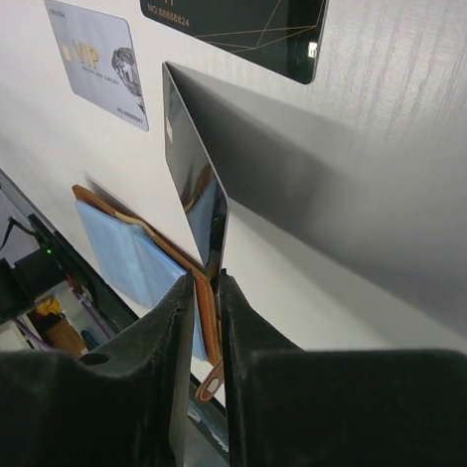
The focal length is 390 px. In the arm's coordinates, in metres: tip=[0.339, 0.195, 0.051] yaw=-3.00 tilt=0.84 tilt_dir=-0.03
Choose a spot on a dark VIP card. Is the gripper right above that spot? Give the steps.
Dark VIP card: at (270, 27)
Spot straight below the gripper: (273, 236)
Offset right in the image ≈ -0.008 m
Offset up in the image ≈ 0.082 m
Image right, in the arm's axes = (cos(yaw), sin(yaw)) = (cos(-3.00), sin(-3.00)) = (-0.990, -0.141)
Image up, in the arm's axes = (-sin(yaw), cos(yaw)) = (0.141, -0.990)
Move = offset right × image right + offset up × image up = -0.008 × (-0.990, -0.141) + 0.082 × (0.141, -0.990) = (0.019, -0.080) m
Goal = tip + move = (0.339, 0.195) + (0.019, -0.080) = (0.358, 0.115) m
Length of the move = √(0.019² + (-0.080)²) = 0.082 m
Lined up (within 0.02 m)? 0.082 ≥ 0.02, so no
